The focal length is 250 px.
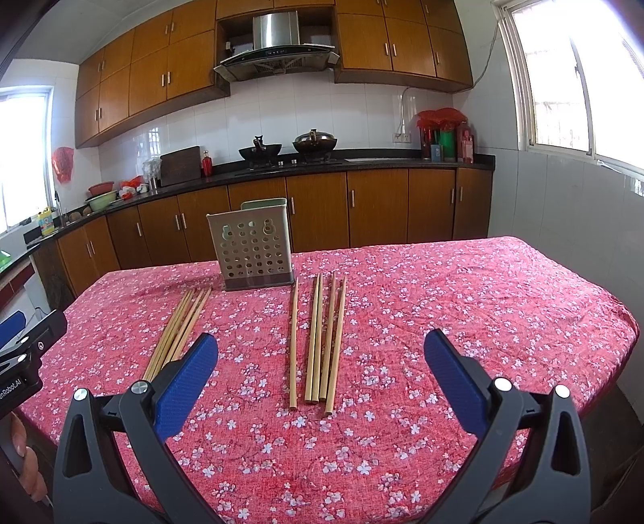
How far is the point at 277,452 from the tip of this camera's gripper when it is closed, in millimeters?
137

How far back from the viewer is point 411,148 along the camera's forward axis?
194.0 centimetres

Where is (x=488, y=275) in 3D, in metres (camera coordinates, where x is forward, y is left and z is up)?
(0.409, -0.326, -0.027)

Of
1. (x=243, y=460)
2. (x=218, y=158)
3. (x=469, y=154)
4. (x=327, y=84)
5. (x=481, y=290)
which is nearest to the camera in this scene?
(x=243, y=460)

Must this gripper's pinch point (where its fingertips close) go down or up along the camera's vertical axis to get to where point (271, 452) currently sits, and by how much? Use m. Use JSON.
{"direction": "down", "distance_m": 0.127}

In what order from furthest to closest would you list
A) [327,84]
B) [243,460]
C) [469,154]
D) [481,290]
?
[327,84] > [469,154] > [481,290] > [243,460]

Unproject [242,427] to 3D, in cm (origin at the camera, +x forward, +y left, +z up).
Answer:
(18.7, 7.4, -15.5)

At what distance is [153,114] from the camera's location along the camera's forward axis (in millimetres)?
1480

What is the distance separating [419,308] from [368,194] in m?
1.298

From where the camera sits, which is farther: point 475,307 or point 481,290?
point 481,290

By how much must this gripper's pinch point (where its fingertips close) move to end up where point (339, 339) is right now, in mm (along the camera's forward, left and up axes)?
(163, -20, -57)

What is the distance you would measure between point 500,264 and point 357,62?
1.660m

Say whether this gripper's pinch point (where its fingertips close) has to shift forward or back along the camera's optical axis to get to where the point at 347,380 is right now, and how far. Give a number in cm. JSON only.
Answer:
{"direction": "forward", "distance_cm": 10.9}

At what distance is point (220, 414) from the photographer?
7.80 inches

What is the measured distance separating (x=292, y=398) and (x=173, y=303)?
0.992ft

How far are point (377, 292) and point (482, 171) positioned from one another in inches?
67.21

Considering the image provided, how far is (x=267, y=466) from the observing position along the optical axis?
15.2 centimetres

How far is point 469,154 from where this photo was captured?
1494mm

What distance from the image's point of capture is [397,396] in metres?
0.213

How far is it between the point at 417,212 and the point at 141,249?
2.058 meters

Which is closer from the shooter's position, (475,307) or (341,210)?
(475,307)

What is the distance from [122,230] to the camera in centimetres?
147.6

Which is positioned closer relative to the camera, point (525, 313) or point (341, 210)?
point (525, 313)

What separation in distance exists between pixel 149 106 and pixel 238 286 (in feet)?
6.291

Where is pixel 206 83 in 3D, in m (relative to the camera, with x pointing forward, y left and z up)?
(1.291, 0.824, 1.274)

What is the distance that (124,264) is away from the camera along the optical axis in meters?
1.590

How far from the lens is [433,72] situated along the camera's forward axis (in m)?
1.341
